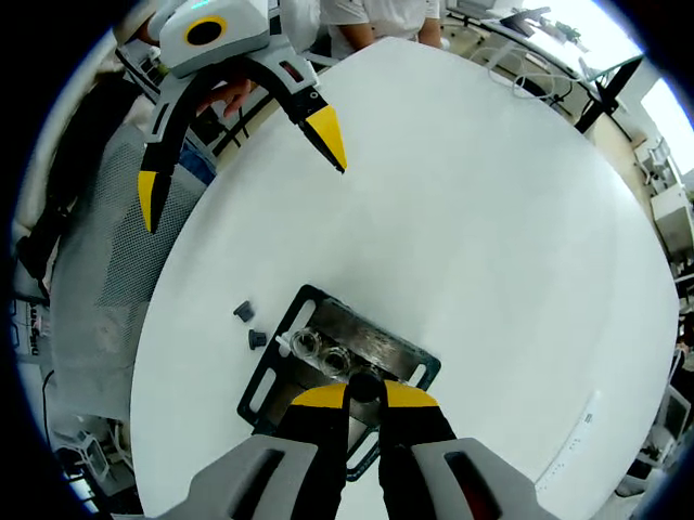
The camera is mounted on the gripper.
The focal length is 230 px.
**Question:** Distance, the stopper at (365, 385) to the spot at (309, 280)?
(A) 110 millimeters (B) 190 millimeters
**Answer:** A

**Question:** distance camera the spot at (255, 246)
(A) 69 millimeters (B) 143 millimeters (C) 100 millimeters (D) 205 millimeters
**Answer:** D

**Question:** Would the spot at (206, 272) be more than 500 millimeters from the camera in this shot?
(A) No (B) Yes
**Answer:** A

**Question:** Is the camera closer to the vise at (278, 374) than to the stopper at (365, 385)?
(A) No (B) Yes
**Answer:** A

